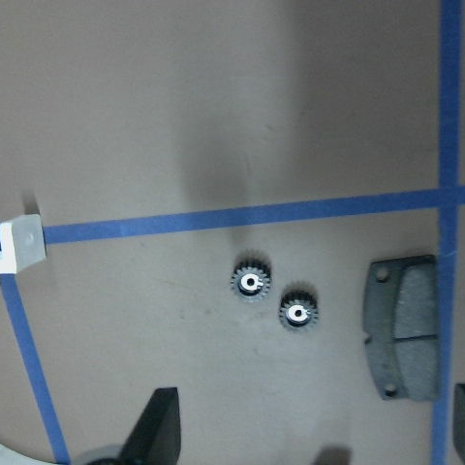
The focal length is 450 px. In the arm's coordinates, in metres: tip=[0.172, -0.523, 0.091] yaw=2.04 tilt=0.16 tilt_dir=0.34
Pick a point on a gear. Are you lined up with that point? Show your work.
Gear: pixel (251, 281)
Spot straight below the gripper: (305, 295)
Gap right in the image ~ -0.029 m
Gap up in the image ~ 0.008 m
Image right, in the arm's axes = (cos(yaw), sin(yaw)) = (cos(2.04), sin(2.04)) = (-0.452, 0.892)
Image up, in the arm's axes = (-sin(yaw), cos(yaw)) = (-0.892, -0.452)
Move = gap right * image right + gap up * image up = -0.029 * (-0.452, 0.892) + 0.008 * (-0.892, -0.452) = (0.006, -0.029) m
Target = tip + move = (0.172, -0.523) + (0.006, -0.029) = (0.178, -0.552) m
Length of the move = sqrt(0.006**2 + (-0.029)**2) = 0.030 m
Lined up (within 0.02 m)? 0.030 >= 0.02, so no
